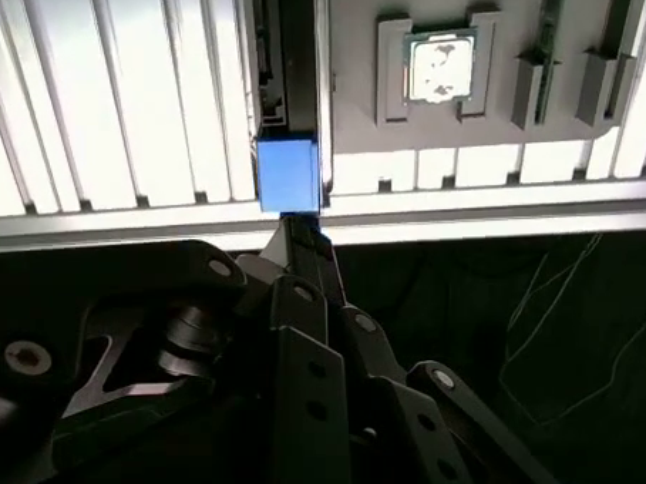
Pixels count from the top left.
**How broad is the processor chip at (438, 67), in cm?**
approximately 3.5cm

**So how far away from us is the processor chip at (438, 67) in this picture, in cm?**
approximately 30.0cm

